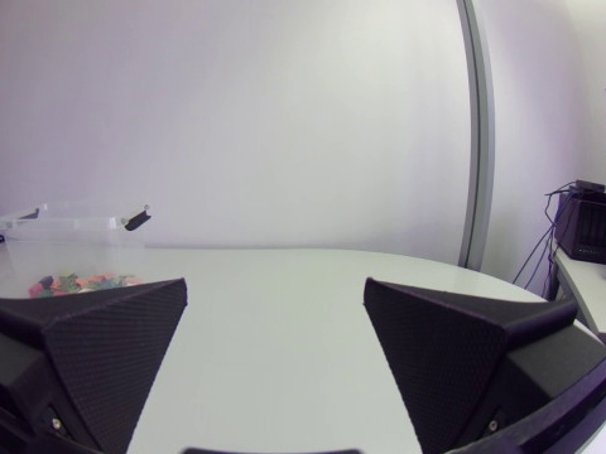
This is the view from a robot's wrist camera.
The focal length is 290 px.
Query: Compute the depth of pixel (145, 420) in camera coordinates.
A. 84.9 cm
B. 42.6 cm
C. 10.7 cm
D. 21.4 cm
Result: D. 21.4 cm
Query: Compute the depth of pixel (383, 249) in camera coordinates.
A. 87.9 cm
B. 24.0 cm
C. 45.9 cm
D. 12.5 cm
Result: A. 87.9 cm
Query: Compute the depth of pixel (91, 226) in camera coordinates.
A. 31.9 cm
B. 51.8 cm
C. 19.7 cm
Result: A. 31.9 cm
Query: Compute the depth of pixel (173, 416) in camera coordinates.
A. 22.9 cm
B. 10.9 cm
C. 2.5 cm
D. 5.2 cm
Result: A. 22.9 cm
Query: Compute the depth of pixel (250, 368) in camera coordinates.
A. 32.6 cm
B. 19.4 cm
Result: A. 32.6 cm
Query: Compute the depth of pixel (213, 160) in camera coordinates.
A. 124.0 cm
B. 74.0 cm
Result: B. 74.0 cm
